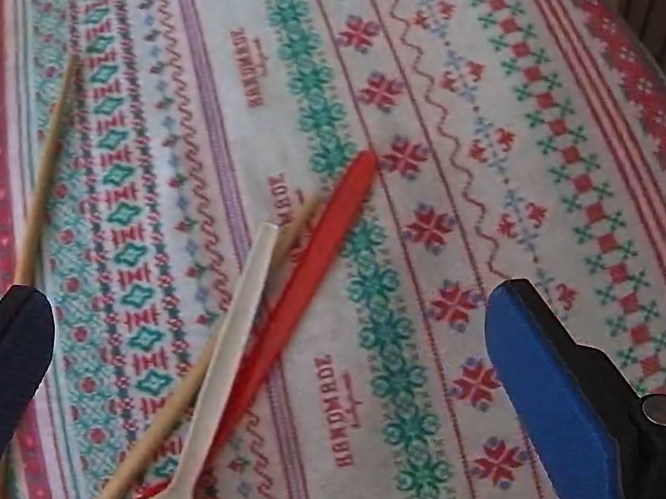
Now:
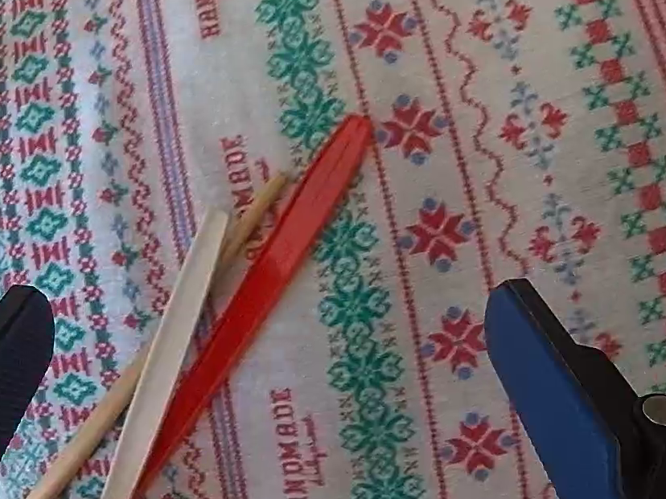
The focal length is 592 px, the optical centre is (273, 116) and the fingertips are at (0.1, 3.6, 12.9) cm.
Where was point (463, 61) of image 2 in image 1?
[438, 107]
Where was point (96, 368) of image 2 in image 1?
[173, 362]
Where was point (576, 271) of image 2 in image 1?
[534, 243]
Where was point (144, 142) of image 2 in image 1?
[208, 186]
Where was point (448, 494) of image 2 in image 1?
[459, 425]
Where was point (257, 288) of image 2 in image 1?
[300, 282]
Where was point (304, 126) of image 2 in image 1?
[328, 163]
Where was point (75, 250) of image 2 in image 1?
[155, 271]
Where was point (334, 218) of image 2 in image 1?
[354, 225]
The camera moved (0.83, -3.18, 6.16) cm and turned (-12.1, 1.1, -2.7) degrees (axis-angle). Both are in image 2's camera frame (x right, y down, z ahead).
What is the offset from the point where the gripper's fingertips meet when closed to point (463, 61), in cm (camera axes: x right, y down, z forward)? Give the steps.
Same point in image 1: (438, 107)
Lens distortion: small
Without the rotation = (438, 107) rotated by (12.1, -1.1, 2.7) degrees = (433, -12)
Shift in y = -12 - 61 = -73 px
Pixels from centre = -12 - 116 = -128 px
Depth = (focal length × move down - pixels from centre × move ahead) / shift = (592 × (-3.18) - (-128) × 6.16) / (-73) = (-1882.56 - (-788.48)) / (-73) = -1094.08 / (-73) = 15.0 cm
Right of the camera ≈ 5.0 cm
Down from the camera ≈ -1.4 cm
From the fingertips = (right, down, depth) - fingertips = (5.0, -1.4, 15.0) - (0.1, 3.6, 12.9) = (4.9, -5.0, 2.1) cm
Between the fingers? no
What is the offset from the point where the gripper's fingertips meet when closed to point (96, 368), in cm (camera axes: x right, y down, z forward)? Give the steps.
Same point in image 1: (173, 362)
Lens distortion: large, but it mostly cancels out here
Without the rotation = (173, 362) rotated by (12.1, -1.1, 2.7) degrees = (160, 221)
Shift in y = 221 - 368 = -147 px
Pixels from centre = 221 - 116 = 105 px
Depth = (focal length × move down - pixels from centre × move ahead) / shift = (592 × (-3.18) - 105 × 6.16) / (-147) = (-1882.56 - 646.8) / (-147) = -2529.36 / (-147) = 17.2 cm
Right of the camera ≈ -5.7 cm
Down from the camera ≈ 8.1 cm
From the fingertips = (right, down, depth) - fingertips = (-5.7, 8.1, 17.2) - (0.1, 3.6, 12.9) = (-5.8, 4.5, 4.3) cm
Between the fingers? no
